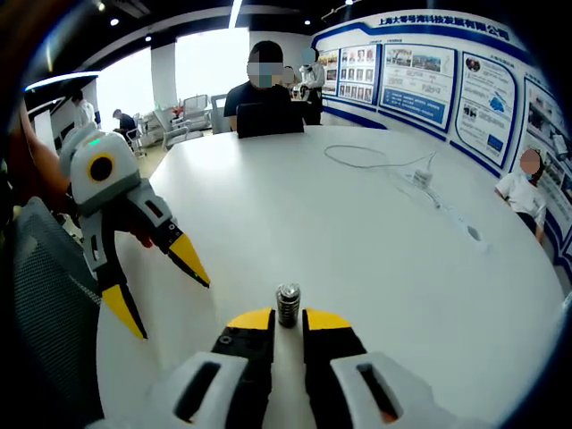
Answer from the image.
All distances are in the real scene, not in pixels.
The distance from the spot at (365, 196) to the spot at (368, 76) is 120.5 in.
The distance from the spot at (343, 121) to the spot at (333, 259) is 145.2 in.
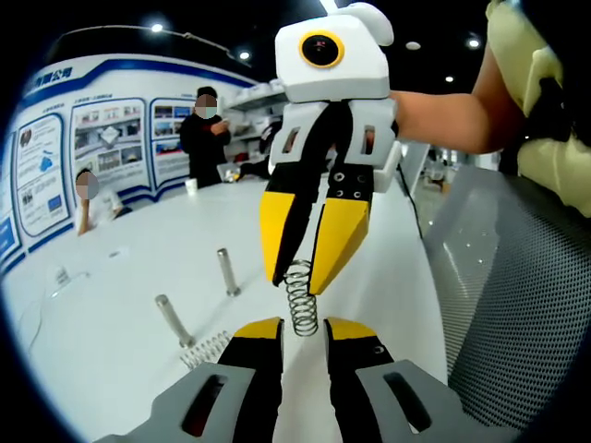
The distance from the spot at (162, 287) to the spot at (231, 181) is 44.0 in.
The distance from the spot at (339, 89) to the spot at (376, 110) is 1.1 in.
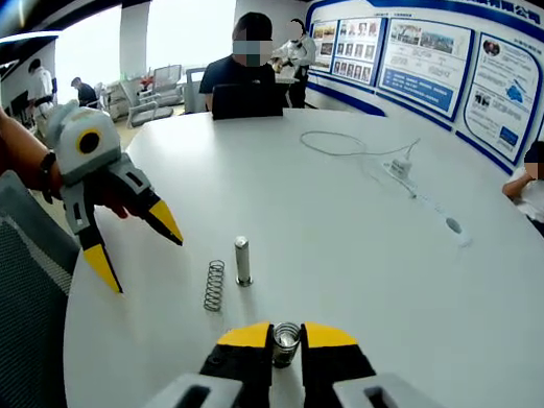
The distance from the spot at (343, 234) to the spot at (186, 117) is 25.1 in.
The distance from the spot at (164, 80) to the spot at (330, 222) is 139.8 in.
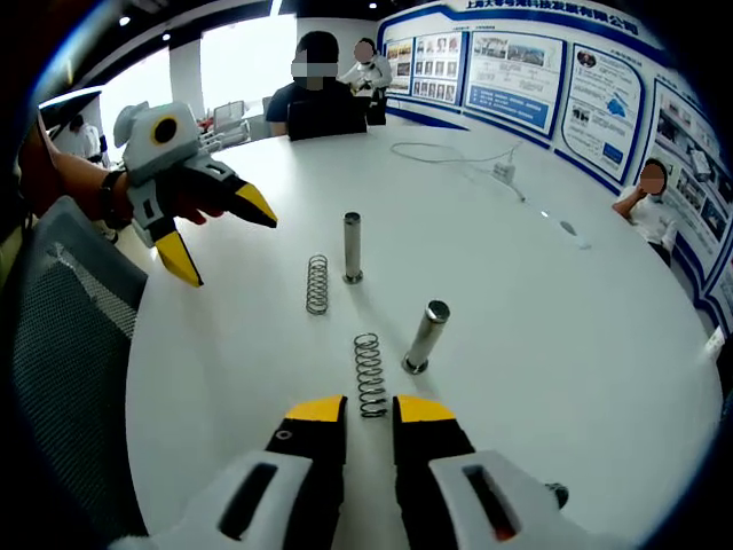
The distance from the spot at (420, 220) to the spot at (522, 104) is 94.2 in.
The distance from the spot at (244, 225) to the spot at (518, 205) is 15.8 in.
